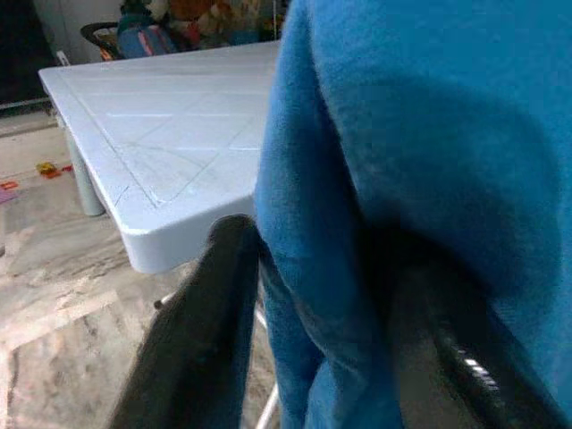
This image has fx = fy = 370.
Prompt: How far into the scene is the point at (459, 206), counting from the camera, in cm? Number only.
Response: 6.4

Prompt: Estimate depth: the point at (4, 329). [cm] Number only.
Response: 107.3

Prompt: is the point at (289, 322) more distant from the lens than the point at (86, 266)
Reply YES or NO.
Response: NO

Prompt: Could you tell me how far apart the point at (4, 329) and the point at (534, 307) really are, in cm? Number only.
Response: 138.5

